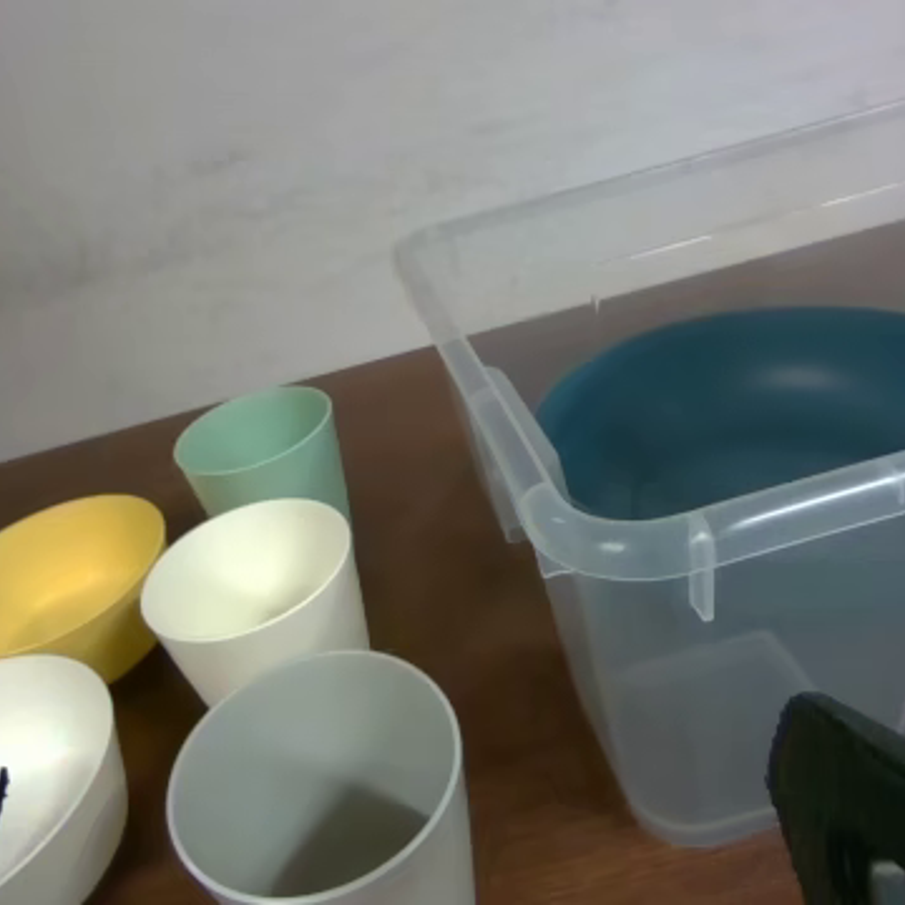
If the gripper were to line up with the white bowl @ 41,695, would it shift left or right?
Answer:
Left, no doubt.
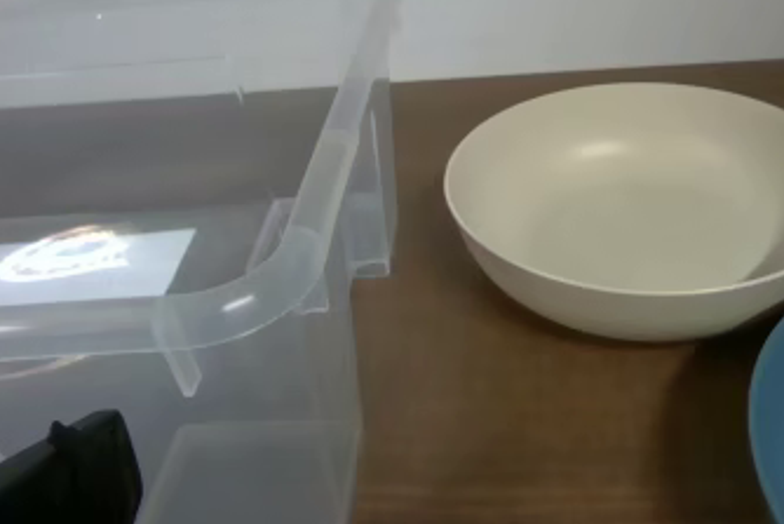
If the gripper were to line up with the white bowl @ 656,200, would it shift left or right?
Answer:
Right, no doubt.
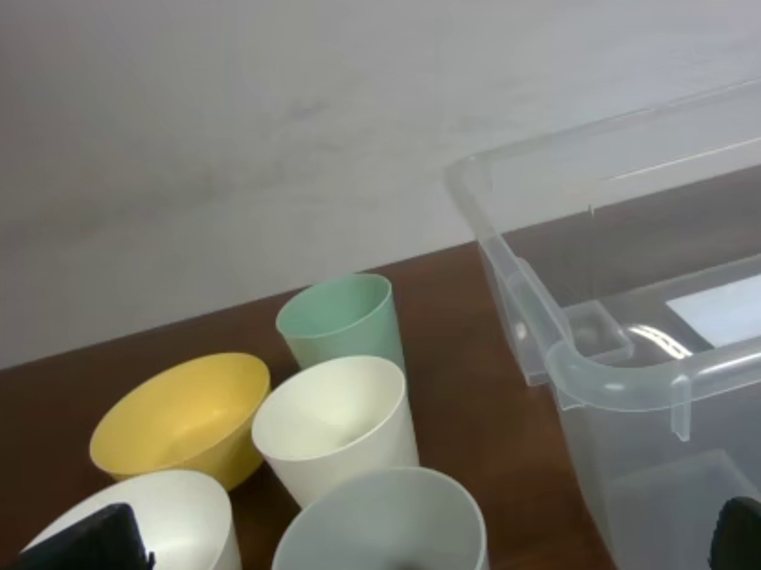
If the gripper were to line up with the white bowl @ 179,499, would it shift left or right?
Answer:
Left, no doubt.
